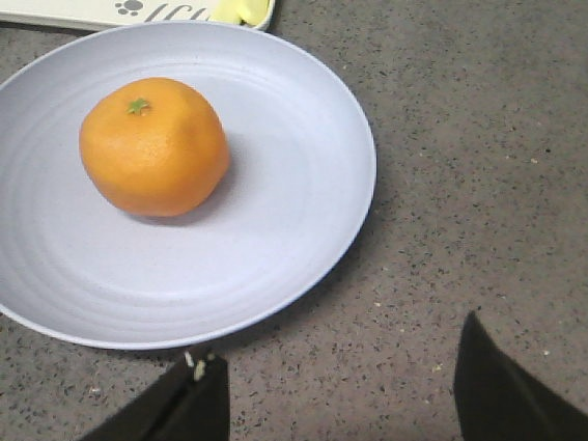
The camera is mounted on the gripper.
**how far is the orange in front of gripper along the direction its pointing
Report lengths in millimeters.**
150 millimetres.

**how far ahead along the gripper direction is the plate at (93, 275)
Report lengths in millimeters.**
149 millimetres.

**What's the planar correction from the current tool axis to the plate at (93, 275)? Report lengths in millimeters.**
Left by 128 millimetres / down by 44 millimetres.

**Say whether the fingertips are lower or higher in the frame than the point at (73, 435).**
Higher.

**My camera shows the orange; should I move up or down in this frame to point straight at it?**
Up.

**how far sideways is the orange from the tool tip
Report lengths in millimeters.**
Left by 89 millimetres.

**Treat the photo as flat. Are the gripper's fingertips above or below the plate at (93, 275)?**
Below.

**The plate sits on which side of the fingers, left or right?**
Left.

